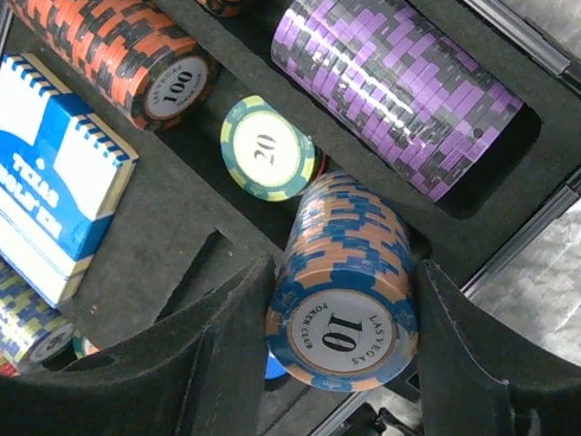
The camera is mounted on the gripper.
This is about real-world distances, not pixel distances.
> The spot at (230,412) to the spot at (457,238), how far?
90 mm or so.
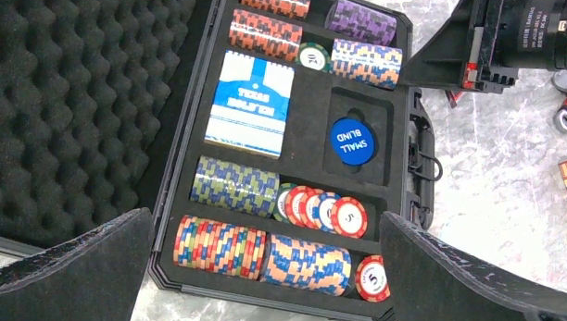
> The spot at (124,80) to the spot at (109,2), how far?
55 mm or so.
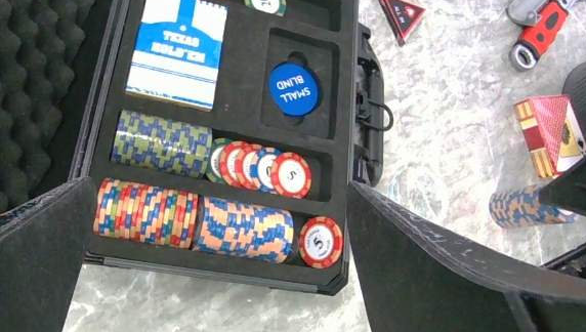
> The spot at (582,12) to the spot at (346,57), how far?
445 mm or so.
